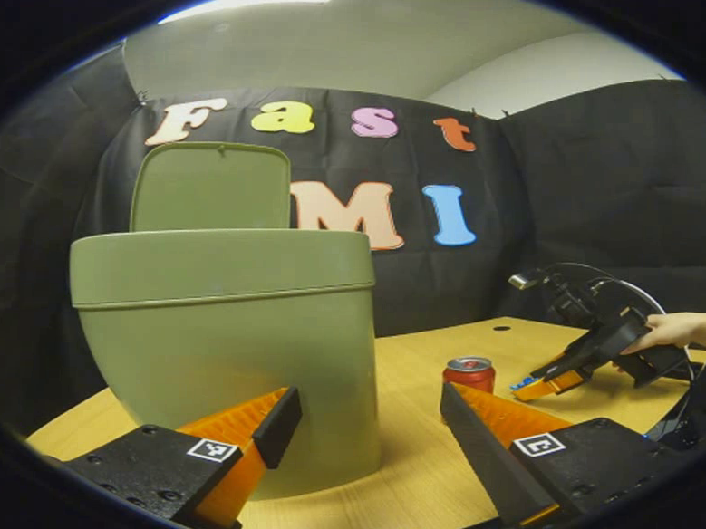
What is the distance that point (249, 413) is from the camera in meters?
0.109

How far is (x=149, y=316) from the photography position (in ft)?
0.433

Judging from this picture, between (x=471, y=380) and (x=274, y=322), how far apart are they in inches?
9.43

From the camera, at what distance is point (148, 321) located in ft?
0.432

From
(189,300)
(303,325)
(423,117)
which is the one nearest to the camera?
(189,300)

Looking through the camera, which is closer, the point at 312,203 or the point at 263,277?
the point at 263,277

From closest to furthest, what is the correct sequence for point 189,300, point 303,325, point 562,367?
point 189,300 < point 303,325 < point 562,367

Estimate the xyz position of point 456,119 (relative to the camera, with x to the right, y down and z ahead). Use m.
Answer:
(0.452, -0.755, 1.067)

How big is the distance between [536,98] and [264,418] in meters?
1.942

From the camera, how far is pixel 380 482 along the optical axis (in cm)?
20.7

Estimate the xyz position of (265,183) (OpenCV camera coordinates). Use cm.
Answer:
(-12.4, -13.0, 37.3)

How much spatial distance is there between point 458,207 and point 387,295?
46.4cm

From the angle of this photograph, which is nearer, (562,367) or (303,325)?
(303,325)

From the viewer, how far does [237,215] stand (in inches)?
13.94

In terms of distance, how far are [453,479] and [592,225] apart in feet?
3.203

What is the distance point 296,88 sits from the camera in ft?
3.299

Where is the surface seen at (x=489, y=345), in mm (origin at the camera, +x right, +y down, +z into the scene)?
(373, 249, 682)

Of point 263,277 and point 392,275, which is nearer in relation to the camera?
point 263,277

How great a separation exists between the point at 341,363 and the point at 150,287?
0.138 metres

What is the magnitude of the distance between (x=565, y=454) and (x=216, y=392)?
185 mm

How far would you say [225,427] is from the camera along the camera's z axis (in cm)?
9.3

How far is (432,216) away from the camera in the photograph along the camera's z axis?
0.994 metres

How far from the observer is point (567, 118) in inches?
28.29
